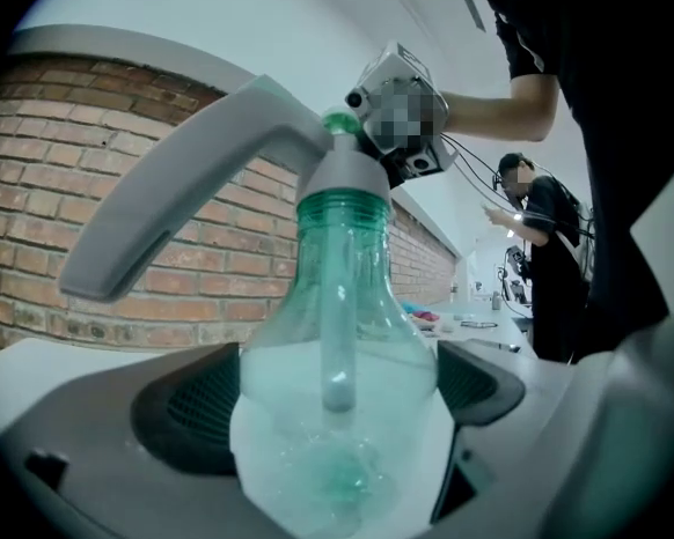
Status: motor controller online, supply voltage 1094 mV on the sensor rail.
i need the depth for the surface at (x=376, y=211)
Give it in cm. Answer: 10 centimeters.
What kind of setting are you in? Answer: An indoor room with a brick wall
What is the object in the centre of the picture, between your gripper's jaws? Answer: A spray bottle
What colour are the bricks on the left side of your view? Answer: The bricks are reddish-brown.
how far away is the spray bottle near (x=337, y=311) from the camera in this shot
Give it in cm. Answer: 9 centimeters.
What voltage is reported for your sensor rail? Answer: The sensor rail voltage is reported as 1094 mV.
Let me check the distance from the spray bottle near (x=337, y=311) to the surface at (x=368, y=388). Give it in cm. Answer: 4 centimeters.
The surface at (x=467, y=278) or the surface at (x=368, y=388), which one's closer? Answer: The surface at (x=368, y=388).
